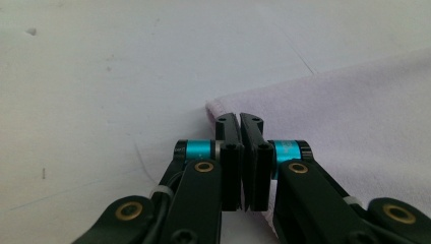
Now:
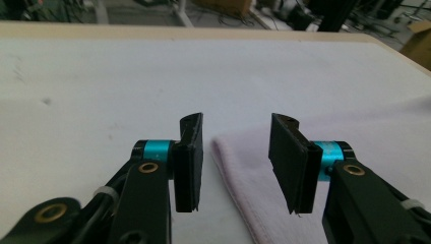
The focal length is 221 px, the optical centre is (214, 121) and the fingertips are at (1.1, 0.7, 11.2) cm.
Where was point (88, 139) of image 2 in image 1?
[86, 71]
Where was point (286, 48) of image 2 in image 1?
out of view
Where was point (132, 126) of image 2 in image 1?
[131, 58]
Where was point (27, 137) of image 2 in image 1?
[20, 70]
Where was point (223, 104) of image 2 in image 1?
[226, 37]
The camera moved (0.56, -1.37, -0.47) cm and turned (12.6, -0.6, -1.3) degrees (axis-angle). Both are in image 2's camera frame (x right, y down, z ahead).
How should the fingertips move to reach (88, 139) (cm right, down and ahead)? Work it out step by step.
In image 1: (86, 71)
Lens distortion: small
Without the rotation = (86, 71) rotated by (-12.6, 0.6, 1.3) degrees = (93, 118)
Disparity in y = 118 − 139 = -21 px
Pixels from centre = 118 − 121 = -3 px
Depth = (focal length × move down − pixels from centre × move ahead) / disparity = (221 × (-1.37) − (-3) × (-0.47)) / (-21) = (-302.77 − 1.41) / (-21) = -304.18 / (-21) = 14.5 cm
Right of the camera = (x − centre x) × depth / focal length = (88 − 214) × 14.5 / 221 = -8.3 cm
Down from the camera = (y − centre y) × depth / focal length = (139 − 121) × 14.5 / 221 = 1.2 cm
Offset = (right, down, depth) − fingertips = (-8.3, 1.2, 14.5) − (1.1, 0.7, 11.2) = (-9.4, 0.5, 3.3) cm
Between the fingers? no
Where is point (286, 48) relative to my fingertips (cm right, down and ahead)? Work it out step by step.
In image 1: out of view, so can't triangulate
Estimated depth ≈ 31.4 cm
Right of the camera = (x − centre x) × depth / focal length = (286 − 214) × 31.4 / 221 = 10.2 cm
Down from the camera = (y − centre y) × depth / focal length = (48 − 121) × 31.4 / 221 = -10.4 cm
Offset = (right, down, depth) − fingertips = (10.2, -10.4, 31.4) − (1.1, 0.7, 11.2) = (9.1, -11.1, 20.2) cm
Between the fingers? no
